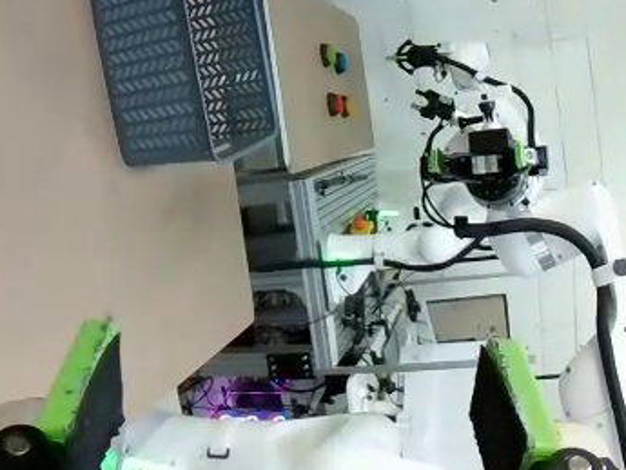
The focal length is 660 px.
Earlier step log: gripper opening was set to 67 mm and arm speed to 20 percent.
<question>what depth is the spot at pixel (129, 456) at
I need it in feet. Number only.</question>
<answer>3.0</answer>
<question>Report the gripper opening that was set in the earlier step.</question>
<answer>67 mm</answer>
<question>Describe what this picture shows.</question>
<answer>A sideways view from a gripper with green-edged fingers shows a grey-blue plastic basket on a brown tabletop, a few small colourful objects, and white robot arms with black cables in a bright room.</answer>
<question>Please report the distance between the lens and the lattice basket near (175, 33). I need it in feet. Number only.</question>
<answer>2.3</answer>
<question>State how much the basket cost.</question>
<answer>Can't tell from the photo</answer>
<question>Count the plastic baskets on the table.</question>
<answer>One basket</answer>
